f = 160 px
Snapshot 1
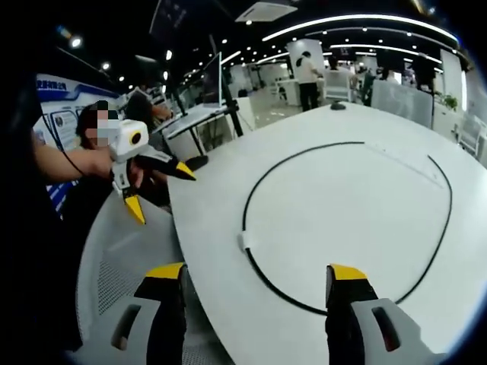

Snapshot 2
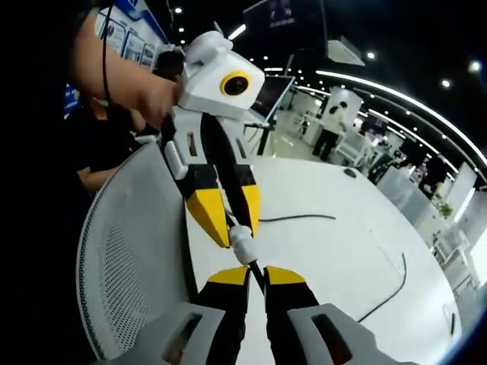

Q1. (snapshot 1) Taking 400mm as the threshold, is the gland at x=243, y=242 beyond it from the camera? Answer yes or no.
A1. no

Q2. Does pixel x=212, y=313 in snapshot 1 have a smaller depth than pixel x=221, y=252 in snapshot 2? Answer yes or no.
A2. yes

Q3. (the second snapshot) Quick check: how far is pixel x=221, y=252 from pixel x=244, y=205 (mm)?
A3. 198mm

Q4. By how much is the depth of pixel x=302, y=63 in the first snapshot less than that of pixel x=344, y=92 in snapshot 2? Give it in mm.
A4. 1900mm

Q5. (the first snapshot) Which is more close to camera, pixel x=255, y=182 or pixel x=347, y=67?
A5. pixel x=255, y=182

